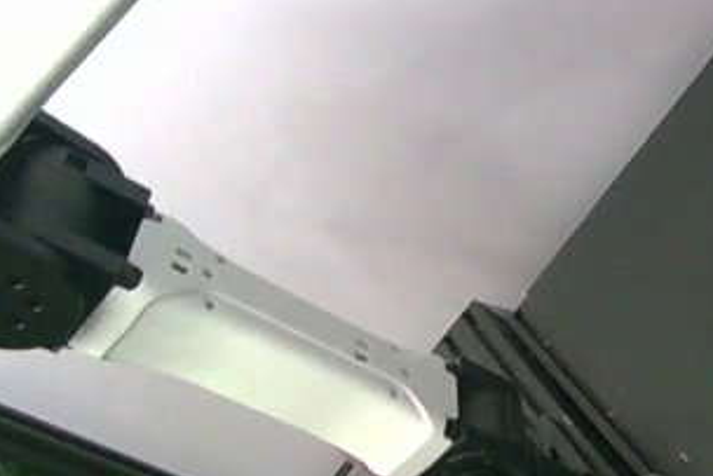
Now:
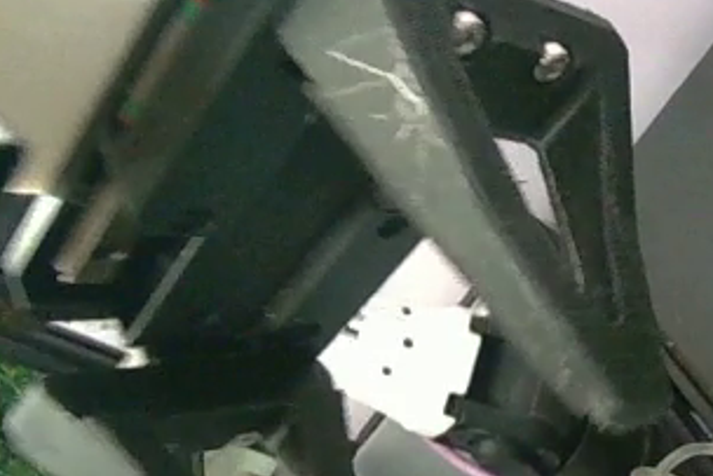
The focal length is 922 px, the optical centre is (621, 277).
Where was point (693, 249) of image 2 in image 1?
[631, 326]
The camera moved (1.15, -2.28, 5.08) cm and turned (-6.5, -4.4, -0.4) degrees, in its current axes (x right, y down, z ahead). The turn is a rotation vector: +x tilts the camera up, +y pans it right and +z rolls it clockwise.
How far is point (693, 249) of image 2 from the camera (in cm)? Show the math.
Same point in image 1: (631, 326)
Lens distortion: small
With the camera's turn undone = (631, 326) rotated by (6.5, 4.4, 0.4) degrees = (702, 222)
Disparity in y = 222 - 249 = -27 px
Pixels from centre = 222 - 277 = -55 px
Depth = (focal length * move down - pixels from centre * move ahead) / disparity = (922 * (-2.28) - (-55) * 5.08) / (-27) = (-2102.16 - (-279.4)) / (-27) = -1822.76 / (-27) = 67.5 cm
